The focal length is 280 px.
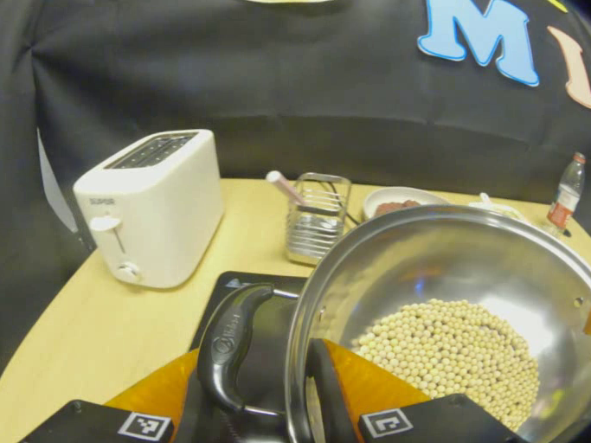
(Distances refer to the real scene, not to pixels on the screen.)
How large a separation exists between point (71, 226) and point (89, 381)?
65.7 cm

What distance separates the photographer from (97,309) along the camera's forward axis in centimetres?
28.0

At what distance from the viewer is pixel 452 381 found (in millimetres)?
146

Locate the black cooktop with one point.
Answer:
(261,326)

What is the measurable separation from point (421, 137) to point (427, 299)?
433mm

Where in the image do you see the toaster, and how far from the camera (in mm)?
(150,209), 257 mm

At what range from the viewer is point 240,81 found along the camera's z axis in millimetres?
462

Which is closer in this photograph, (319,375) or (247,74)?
(319,375)

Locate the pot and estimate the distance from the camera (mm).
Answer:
(448, 292), 221 mm

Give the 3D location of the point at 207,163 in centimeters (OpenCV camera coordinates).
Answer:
(-13.0, -9.9, 39.0)

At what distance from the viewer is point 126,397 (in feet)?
0.220

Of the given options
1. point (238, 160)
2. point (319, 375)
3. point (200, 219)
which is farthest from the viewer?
point (238, 160)

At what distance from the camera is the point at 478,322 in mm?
193

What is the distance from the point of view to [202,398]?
7.8 cm

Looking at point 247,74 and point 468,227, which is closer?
point 468,227

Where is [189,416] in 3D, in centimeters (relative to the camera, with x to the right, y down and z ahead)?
(-3.2, 7.3, 6.4)

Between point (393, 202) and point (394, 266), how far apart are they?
344 millimetres

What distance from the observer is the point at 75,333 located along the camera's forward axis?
0.237 meters

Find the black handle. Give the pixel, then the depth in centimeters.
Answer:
[229,343], 10.6 centimeters

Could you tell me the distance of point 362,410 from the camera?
0.229 feet

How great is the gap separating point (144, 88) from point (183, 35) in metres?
0.152
